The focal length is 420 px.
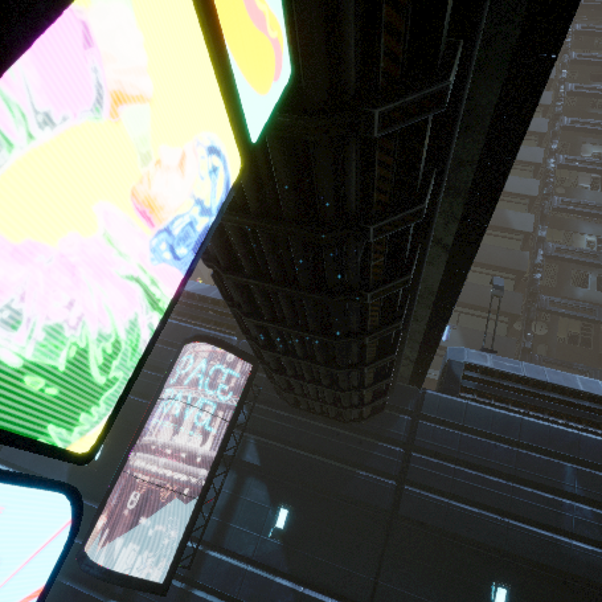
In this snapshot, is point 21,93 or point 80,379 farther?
point 80,379

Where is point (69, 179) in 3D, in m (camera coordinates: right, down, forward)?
(-0.50, -0.26, 0.94)

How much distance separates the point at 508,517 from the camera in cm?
1054

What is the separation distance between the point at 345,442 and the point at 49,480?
11.5 m

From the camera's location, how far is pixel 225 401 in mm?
12895

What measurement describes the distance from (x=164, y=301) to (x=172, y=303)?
36 millimetres

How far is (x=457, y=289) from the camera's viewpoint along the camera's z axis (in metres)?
7.99

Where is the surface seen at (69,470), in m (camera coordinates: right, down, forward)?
(-6.99, 5.16, 12.61)

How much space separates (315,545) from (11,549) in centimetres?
1148

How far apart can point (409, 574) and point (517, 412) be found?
5558 millimetres

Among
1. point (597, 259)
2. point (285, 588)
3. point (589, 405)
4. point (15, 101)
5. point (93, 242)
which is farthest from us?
point (597, 259)

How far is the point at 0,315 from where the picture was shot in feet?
2.79

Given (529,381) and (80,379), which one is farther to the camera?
(529,381)

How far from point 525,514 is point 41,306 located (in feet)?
41.4

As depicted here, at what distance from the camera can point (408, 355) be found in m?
11.2

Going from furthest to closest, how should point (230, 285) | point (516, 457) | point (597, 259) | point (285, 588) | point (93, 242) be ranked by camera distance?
point (597, 259) → point (516, 457) → point (285, 588) → point (230, 285) → point (93, 242)

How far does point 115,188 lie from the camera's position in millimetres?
1078

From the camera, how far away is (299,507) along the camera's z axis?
445 inches

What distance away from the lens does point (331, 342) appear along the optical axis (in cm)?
688

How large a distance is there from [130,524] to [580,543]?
11749 millimetres

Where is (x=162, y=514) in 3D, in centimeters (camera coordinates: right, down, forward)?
(-392, 605, 1164)

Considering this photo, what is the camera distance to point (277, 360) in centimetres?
915
